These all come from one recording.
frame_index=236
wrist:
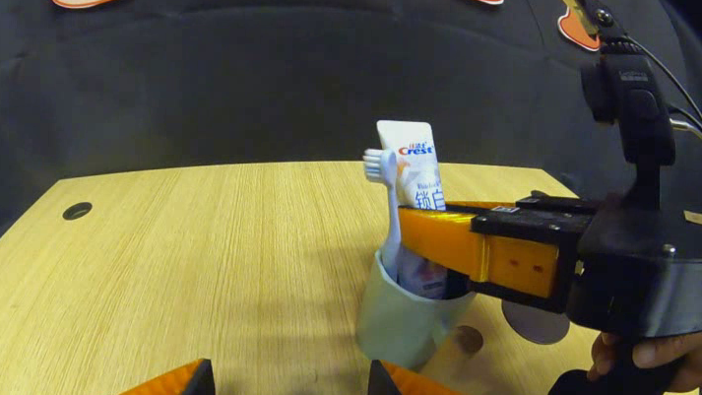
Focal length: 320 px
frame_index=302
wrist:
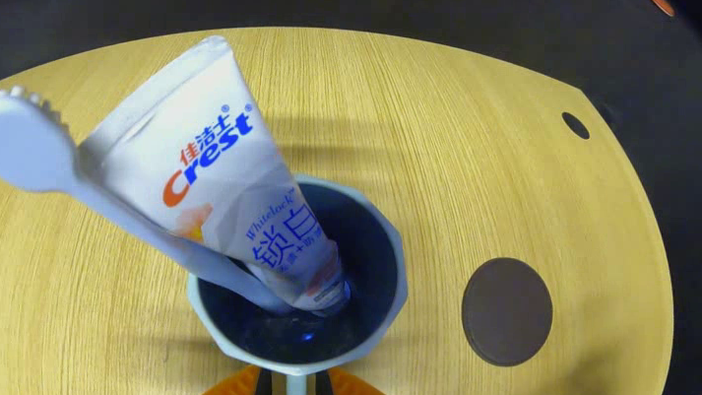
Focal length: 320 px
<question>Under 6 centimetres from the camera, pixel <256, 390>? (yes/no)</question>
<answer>no</answer>
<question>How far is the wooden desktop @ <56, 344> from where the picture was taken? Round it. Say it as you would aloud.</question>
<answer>eleven centimetres</answer>
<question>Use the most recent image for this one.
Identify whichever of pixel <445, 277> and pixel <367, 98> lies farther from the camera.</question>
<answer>pixel <367, 98></answer>
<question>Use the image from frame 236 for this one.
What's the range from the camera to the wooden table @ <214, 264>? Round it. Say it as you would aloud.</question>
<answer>thirty-four centimetres</answer>
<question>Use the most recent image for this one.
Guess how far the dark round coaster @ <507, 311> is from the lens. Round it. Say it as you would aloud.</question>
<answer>nineteen centimetres</answer>
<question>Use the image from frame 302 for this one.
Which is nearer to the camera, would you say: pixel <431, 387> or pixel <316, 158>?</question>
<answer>pixel <431, 387></answer>
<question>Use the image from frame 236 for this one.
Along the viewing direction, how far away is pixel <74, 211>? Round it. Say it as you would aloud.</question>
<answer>thirty-eight centimetres</answer>
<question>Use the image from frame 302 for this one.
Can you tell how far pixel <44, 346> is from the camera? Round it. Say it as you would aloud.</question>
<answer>eleven centimetres</answer>
